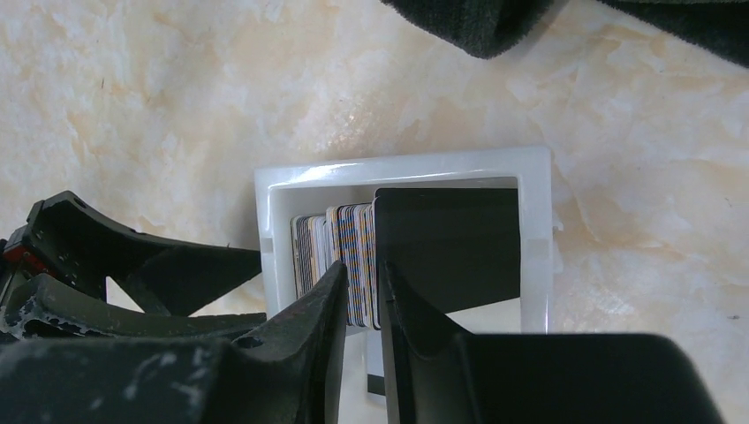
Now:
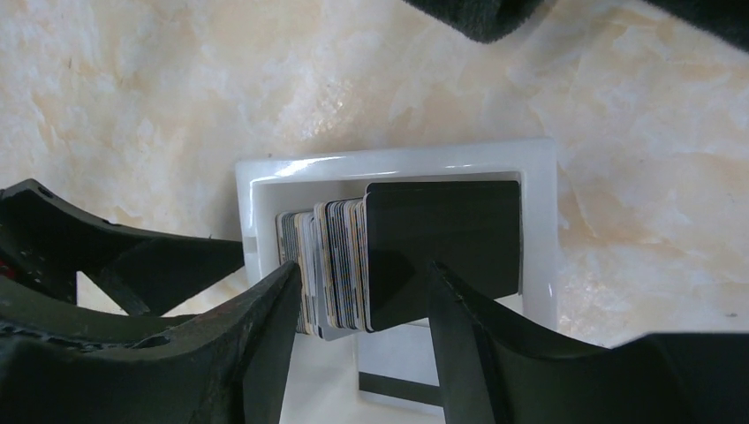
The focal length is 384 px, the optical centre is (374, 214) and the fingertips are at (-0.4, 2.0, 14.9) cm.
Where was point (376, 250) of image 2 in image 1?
[383, 251]
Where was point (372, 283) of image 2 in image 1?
[379, 282]
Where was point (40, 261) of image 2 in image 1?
[75, 266]
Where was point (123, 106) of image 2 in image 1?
[149, 122]
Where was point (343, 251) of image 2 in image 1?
[353, 252]
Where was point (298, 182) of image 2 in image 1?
[312, 187]
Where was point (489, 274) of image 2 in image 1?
[491, 274]
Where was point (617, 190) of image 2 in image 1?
[617, 196]
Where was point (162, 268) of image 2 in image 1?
[184, 273]
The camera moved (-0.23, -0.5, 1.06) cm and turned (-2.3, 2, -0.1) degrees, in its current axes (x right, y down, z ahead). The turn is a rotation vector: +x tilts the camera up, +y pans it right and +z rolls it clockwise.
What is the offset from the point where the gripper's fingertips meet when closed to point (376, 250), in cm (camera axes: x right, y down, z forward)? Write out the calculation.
In image 1: (383, 251)
Lens distortion: small
Without the rotation = (383, 251) rotated by (2.3, -2, 0.1) degrees = (370, 235)
Shift in y = 235 - 250 = -15 px
Pixels from centre = 235 - 214 = 21 px
Depth = (focal length * move down - pixels from centre * move ahead) / shift = (384 * (-0.5) - 21 * 1.06) / (-15) = (-192 - 22.26) / (-15) = -214.26 / (-15) = 14.3 cm
Right of the camera = (x - centre x) * depth / focal length = (376 - 374) * 14.3 / 384 = 0.1 cm
Down from the camera = (y - centre y) * depth / focal length = (250 - 214) * 14.3 / 384 = 1.3 cm
Offset = (right, down, depth) - fingertips = (0.1, 1.3, 14.3) - (-0.4, 2.0, 14.9) = (0.5, -0.7, -0.6) cm
Is that point where the fingertips would close? yes
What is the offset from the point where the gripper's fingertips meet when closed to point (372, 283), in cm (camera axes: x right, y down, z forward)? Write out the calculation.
In image 1: (379, 282)
Lens distortion: small
Without the rotation = (379, 282) rotated by (2.3, -2, 0.1) degrees = (365, 266)
Shift in y = 266 - 283 = -17 px
Pixels from centre = 266 - 214 = 52 px
Depth = (focal length * move down - pixels from centre * move ahead) / shift = (384 * (-0.5) - 52 * 1.06) / (-17) = (-192 - 55.12) / (-17) = -247.12 / (-17) = 14.5 cm
Right of the camera = (x - centre x) * depth / focal length = (372 - 374) * 14.5 / 384 = -0.1 cm
Down from the camera = (y - centre y) * depth / focal length = (283 - 214) * 14.5 / 384 = 2.6 cm
Offset = (right, down, depth) - fingertips = (-0.1, 2.6, 14.5) - (-0.4, 2.0, 14.9) = (0.3, 0.6, -0.4) cm
Is that point where the fingertips would close? yes
